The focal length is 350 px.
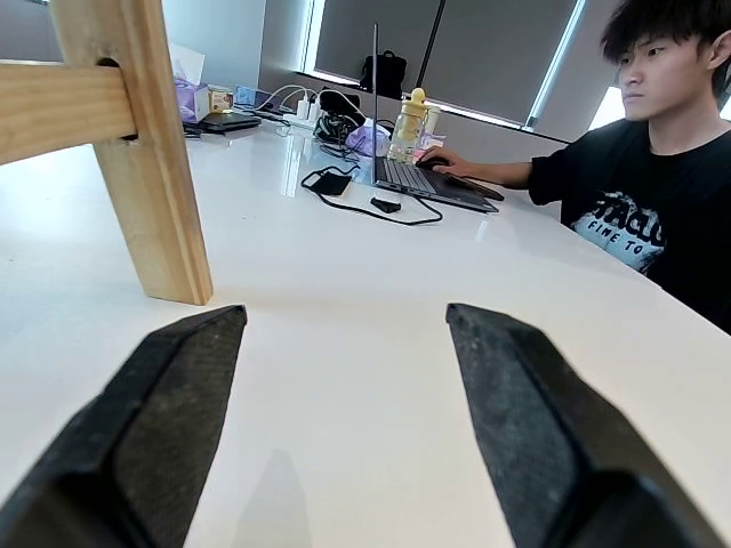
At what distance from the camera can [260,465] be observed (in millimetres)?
135

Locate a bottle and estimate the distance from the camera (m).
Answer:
(407,129), 0.887 m

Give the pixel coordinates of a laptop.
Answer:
[416,171]

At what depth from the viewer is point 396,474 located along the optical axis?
0.146 m

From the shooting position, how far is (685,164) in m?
0.598

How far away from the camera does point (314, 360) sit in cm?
19.3

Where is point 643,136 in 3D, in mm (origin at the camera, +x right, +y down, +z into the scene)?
(550, -304, 667)

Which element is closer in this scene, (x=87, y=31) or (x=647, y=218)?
(x=87, y=31)

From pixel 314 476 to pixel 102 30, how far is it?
0.189 m

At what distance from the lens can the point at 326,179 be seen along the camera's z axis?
1.795 ft

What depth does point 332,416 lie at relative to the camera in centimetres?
16.4

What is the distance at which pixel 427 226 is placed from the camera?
48.1 centimetres

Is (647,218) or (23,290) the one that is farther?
(647,218)

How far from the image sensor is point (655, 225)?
62.9 cm

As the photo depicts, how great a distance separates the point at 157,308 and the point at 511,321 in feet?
0.632

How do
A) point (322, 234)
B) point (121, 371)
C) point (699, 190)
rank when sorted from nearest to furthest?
point (121, 371)
point (322, 234)
point (699, 190)

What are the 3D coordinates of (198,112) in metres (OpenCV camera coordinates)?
(-0.297, -0.334, 0.641)

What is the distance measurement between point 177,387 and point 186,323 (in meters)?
0.019

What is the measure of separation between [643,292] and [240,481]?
1.795ft
